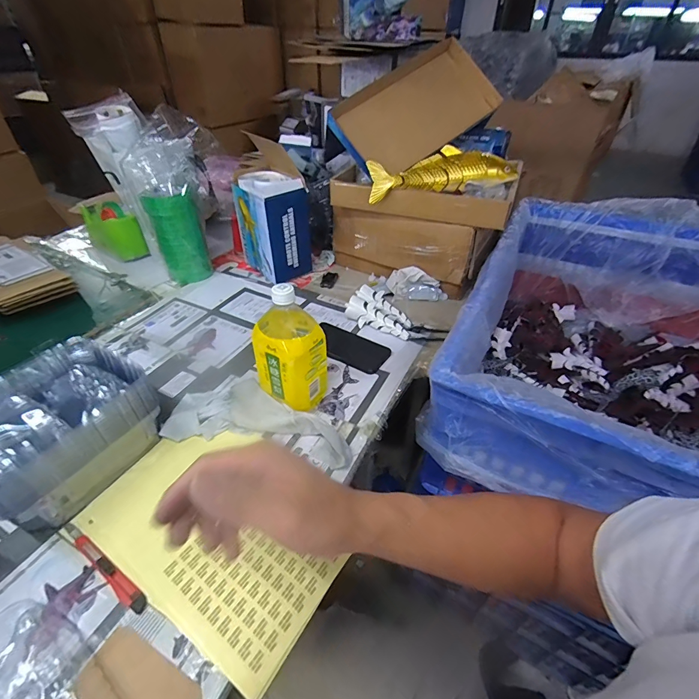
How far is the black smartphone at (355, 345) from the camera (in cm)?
71.1
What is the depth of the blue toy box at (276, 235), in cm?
89.5
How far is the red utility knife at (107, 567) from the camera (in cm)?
41.3
